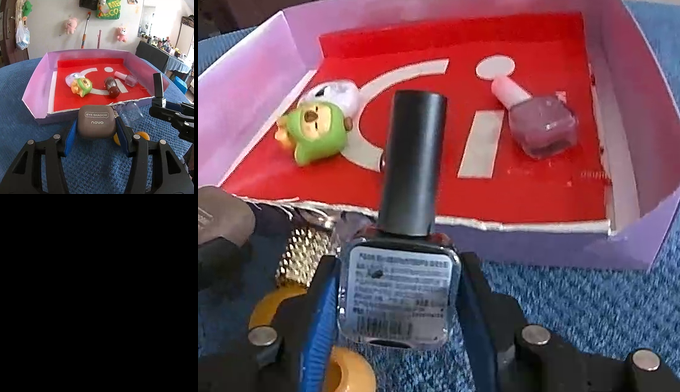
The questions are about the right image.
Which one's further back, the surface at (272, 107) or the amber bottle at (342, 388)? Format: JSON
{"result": "surface at (272, 107)"}
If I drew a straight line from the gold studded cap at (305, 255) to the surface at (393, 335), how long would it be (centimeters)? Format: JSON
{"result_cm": 8.5}
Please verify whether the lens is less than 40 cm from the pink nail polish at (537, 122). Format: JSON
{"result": true}
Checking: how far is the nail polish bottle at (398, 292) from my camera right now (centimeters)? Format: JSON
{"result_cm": 10.7}
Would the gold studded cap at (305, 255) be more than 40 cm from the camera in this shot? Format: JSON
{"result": false}
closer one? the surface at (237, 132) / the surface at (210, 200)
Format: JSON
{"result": "surface at (210, 200)"}
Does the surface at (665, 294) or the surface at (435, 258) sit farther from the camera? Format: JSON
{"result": "surface at (665, 294)"}
